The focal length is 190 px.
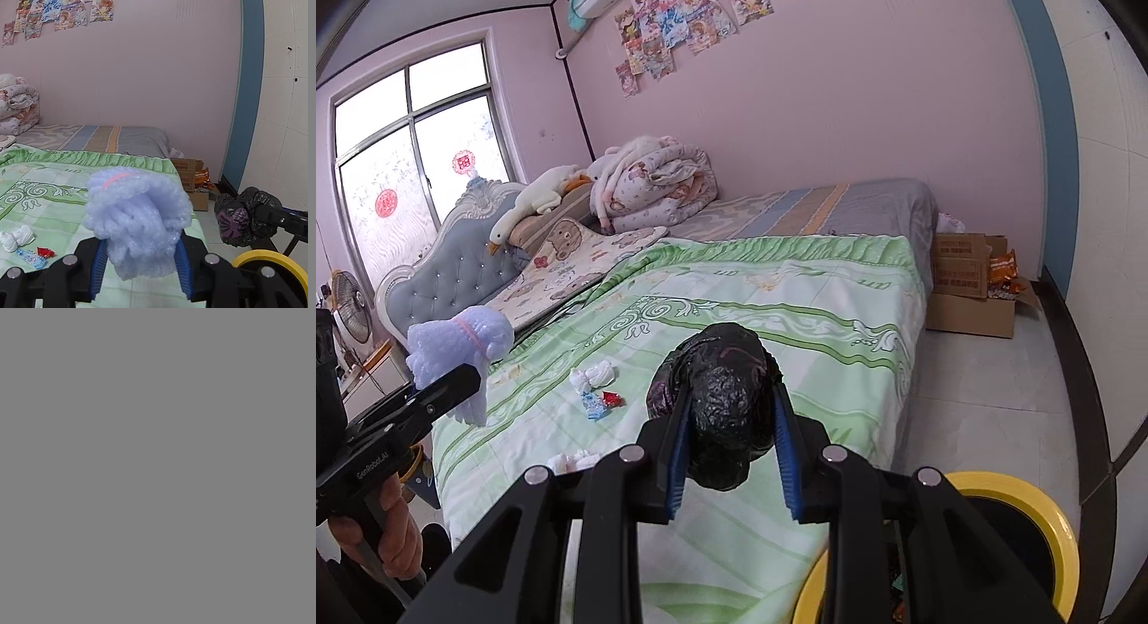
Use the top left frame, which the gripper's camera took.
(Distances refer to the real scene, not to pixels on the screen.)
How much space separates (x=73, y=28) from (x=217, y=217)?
186.8 centimetres

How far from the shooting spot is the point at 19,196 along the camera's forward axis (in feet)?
1.59

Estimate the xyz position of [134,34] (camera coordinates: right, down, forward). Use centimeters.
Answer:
(-14.9, -105.2, 142.7)

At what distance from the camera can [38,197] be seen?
1.639 ft

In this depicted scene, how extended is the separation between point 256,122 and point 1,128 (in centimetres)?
189.7

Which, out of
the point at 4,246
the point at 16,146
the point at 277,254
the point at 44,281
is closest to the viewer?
the point at 44,281

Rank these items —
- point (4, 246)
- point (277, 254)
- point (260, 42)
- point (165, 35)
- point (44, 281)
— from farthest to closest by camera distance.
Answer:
point (165, 35), point (260, 42), point (277, 254), point (4, 246), point (44, 281)

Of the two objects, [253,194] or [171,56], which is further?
[171,56]

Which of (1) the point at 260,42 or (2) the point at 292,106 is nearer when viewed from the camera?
(2) the point at 292,106

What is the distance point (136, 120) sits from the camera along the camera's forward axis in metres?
1.69

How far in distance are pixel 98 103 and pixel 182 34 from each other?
0.97m

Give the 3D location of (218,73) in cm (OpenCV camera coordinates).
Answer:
(58.6, -73.5, 155.4)

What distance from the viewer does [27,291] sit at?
5.1cm

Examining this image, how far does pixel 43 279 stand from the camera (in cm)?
5.9

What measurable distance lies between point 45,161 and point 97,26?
1320mm

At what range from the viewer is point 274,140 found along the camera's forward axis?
3.434ft

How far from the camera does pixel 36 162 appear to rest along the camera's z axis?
764 mm

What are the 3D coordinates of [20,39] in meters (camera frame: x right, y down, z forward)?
(-1.294, -1.222, 1.330)

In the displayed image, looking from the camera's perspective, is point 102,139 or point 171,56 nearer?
point 102,139

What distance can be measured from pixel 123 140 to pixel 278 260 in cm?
108.7

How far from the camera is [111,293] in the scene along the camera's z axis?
0.25 meters

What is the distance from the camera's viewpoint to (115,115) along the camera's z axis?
1664 millimetres

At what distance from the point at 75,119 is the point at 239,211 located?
1.72 m
